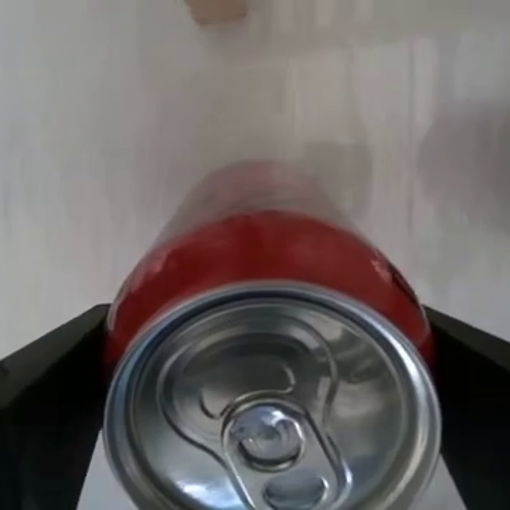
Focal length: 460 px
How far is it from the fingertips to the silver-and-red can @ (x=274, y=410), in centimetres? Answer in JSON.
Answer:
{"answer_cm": 3.5}
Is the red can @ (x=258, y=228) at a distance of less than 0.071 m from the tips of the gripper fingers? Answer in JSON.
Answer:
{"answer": true}
